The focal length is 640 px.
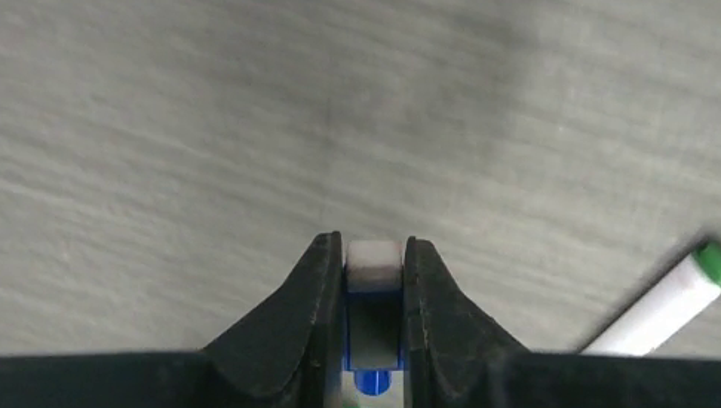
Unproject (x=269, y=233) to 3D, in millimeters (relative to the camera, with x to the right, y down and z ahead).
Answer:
(-29, 9, 204)

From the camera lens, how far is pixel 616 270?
19.0 cm

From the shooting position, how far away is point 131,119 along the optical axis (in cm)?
19.2

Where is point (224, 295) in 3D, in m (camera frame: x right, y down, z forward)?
(-0.046, 0.031, 0.220)

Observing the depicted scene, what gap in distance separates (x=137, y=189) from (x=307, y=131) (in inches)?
2.40

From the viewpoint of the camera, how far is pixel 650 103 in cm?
16.3

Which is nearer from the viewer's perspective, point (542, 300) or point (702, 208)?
point (702, 208)

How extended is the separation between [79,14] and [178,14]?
0.029 meters

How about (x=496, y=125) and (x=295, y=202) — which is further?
(x=295, y=202)

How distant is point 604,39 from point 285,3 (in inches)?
3.24

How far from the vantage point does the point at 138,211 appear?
20.8 cm

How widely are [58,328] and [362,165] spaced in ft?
0.451

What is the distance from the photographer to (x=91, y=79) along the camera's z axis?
18.7 cm

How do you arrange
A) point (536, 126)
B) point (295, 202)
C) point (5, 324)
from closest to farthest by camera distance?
point (536, 126) → point (295, 202) → point (5, 324)

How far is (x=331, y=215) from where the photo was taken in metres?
0.197

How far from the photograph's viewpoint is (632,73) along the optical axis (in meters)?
0.160

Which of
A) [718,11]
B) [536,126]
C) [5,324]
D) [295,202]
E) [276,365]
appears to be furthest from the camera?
[5,324]

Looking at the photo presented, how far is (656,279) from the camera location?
0.189 meters

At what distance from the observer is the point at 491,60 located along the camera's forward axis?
165 mm

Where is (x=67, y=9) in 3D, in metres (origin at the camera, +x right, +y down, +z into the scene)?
(-0.081, -0.054, 0.178)

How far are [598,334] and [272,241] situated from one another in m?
0.107

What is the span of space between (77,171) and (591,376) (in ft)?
0.655
